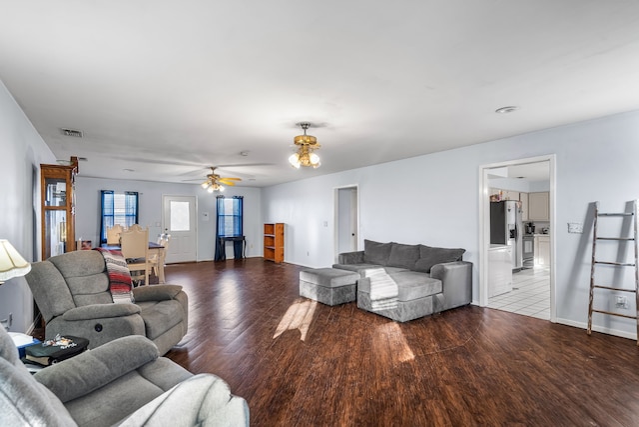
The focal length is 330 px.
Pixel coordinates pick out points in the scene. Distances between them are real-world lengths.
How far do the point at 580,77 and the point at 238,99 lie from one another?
2.93 m

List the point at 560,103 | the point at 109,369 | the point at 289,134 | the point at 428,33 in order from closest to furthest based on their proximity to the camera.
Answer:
1. the point at 109,369
2. the point at 428,33
3. the point at 560,103
4. the point at 289,134

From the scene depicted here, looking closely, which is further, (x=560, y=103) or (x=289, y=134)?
(x=289, y=134)

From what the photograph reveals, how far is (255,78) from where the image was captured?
2650 millimetres

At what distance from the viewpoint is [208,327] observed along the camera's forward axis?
13.0ft

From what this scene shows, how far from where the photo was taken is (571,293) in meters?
3.98

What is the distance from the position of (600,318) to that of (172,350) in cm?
473

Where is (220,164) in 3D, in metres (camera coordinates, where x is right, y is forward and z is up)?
(-1.99, 6.55, 0.98)

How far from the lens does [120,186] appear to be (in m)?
8.86

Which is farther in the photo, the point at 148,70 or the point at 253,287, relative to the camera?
the point at 253,287

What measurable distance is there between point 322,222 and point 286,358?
17.6ft

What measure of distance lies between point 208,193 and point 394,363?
841 cm

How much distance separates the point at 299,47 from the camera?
2.18m

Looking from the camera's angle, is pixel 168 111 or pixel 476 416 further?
pixel 168 111

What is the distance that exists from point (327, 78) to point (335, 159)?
3459 mm

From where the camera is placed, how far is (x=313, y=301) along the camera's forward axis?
5.20 metres

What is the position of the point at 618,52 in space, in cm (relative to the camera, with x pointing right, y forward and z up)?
(208, 227, 112)

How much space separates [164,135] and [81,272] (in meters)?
2.12

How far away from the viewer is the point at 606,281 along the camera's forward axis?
374 cm

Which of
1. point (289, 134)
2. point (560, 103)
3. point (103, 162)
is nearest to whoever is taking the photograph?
point (560, 103)

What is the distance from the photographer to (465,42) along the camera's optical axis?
6.98 feet

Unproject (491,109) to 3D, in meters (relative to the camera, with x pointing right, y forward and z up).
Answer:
(1.79, 3.40, 1.08)

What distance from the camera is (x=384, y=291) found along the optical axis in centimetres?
434
